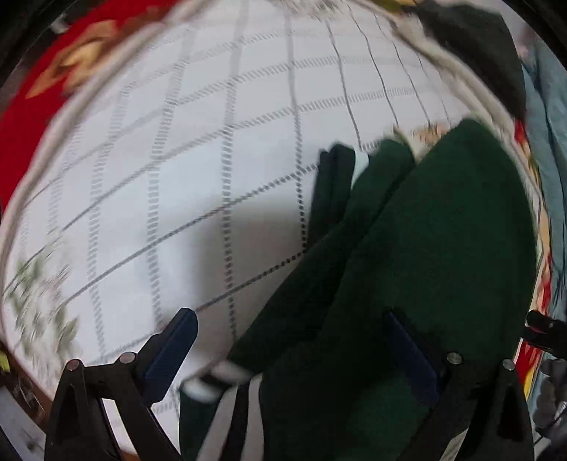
What's farther from the viewpoint: the surface at (x=411, y=82) or the surface at (x=138, y=126)?
1. the surface at (x=138, y=126)
2. the surface at (x=411, y=82)
Answer: 2. the surface at (x=411, y=82)
Any idea how far the surface at (x=112, y=244) is from the surface at (x=405, y=129)?
1. 666 mm
2. 307 mm
Answer: 2. 307 mm
Identify the one closer to the camera: the surface at (x=275, y=146) or the surface at (x=405, y=129).
1. the surface at (x=405, y=129)
2. the surface at (x=275, y=146)
Answer: 2. the surface at (x=275, y=146)
Next, the distance between the surface at (x=275, y=146) and the surface at (x=230, y=258).
1. 96 mm
2. 428 mm
3. 203 mm
Answer: 1. 96 mm
Looking at this photo, what's the depth of the surface at (x=230, y=258)?
1. 237 mm
2. 160 mm
Answer: 2. 160 mm
Find the distance between the surface at (x=112, y=244) and the camera.
1. 312 mm
2. 144 mm
Answer: 2. 144 mm
the depth at the surface at (x=302, y=197)?
1. 316 mm
2. 174 mm
3. 1037 mm
4. 573 mm
Answer: 2. 174 mm
Distance from the surface at (x=411, y=82) to the surface at (x=138, y=126)?
1. 540 mm
2. 332 mm
Answer: 2. 332 mm
